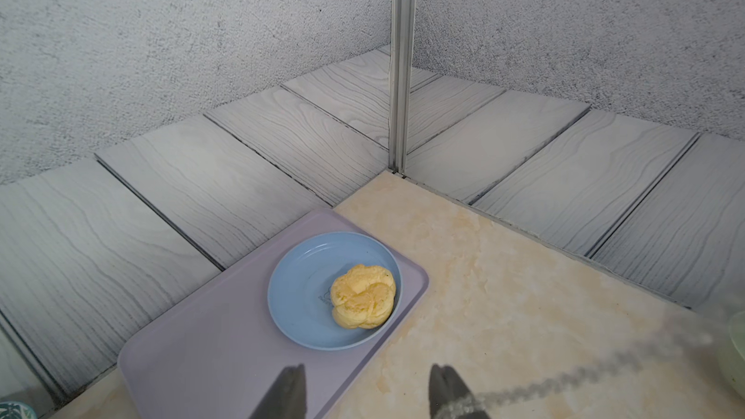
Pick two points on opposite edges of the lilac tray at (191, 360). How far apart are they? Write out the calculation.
Actual size ≈ 24.8 cm
Edge pixels: (229, 268), (328, 410)
Size in pixels = √((328 − 229)² + (410 − 268)²) = 173 px
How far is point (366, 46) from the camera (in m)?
1.042
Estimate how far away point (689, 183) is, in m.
0.557
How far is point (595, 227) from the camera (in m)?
0.541
